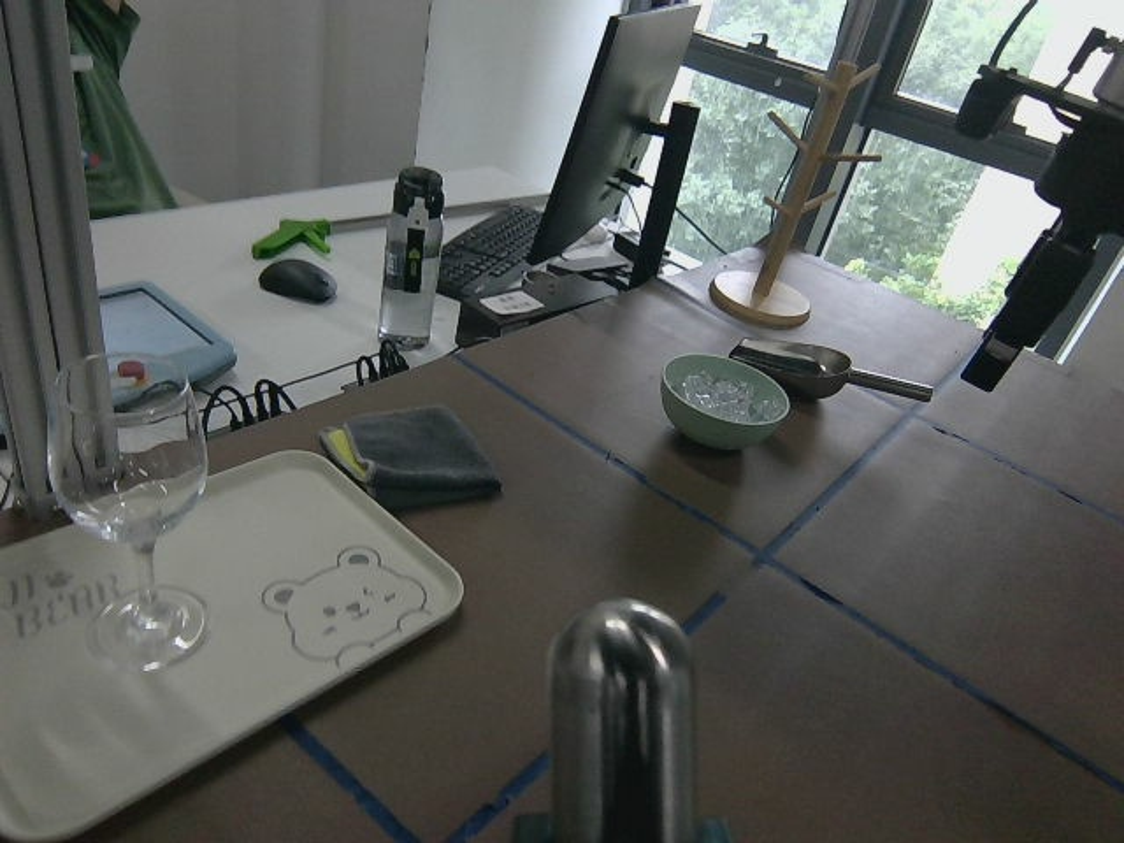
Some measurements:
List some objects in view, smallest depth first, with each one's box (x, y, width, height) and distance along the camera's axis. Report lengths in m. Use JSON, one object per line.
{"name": "beige bear tray", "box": [0, 451, 462, 388], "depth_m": 0.535}
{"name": "gray cloth", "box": [320, 406, 181, 103], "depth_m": 0.646}
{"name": "green bowl", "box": [660, 353, 130, 97], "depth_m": 0.793}
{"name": "metal scoop", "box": [729, 337, 204, 65], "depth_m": 0.879}
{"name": "clear water bottle", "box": [378, 167, 66, 182], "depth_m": 0.972}
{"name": "black computer mouse", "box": [258, 258, 79, 44], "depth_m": 0.976}
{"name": "black computer monitor", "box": [529, 5, 170, 258], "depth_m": 1.060}
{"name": "green clip", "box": [251, 220, 79, 40], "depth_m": 1.083}
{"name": "black keyboard", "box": [437, 205, 104, 95], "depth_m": 1.141}

